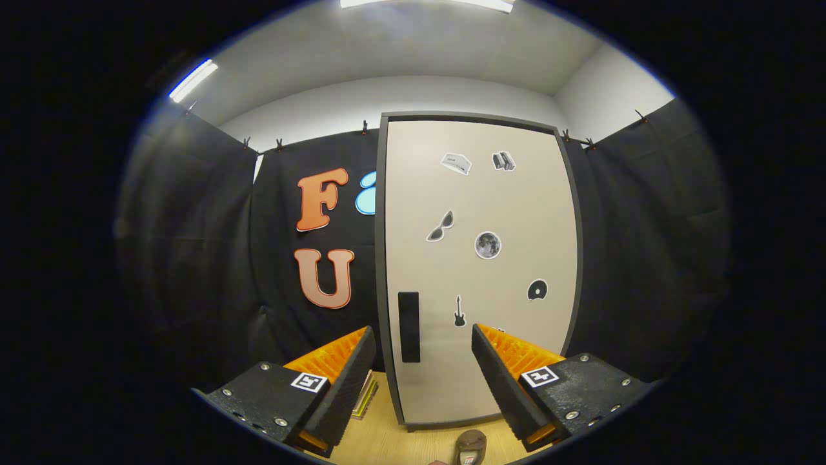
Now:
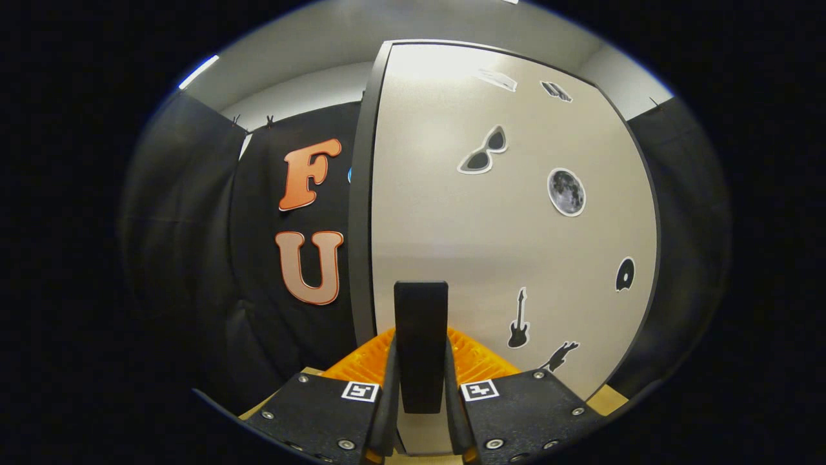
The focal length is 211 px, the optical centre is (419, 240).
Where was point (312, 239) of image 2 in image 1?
[327, 256]
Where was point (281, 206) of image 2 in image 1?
[299, 228]
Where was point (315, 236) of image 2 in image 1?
[330, 253]
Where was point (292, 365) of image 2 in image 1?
hidden
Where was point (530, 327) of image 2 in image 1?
[465, 315]
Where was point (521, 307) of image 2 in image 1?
[459, 305]
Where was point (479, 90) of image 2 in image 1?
[444, 181]
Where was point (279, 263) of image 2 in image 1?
[298, 275]
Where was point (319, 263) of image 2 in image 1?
[334, 275]
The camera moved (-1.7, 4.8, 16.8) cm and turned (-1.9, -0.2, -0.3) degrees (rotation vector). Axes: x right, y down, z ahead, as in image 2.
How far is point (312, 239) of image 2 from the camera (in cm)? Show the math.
In image 1: (327, 256)
Lens distortion: too large to triangulate
Depth by eye ≈ 66.0 cm
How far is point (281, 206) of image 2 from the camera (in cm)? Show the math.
In image 1: (299, 228)
Lens distortion: too large to triangulate
Depth by eye ≈ 68.7 cm
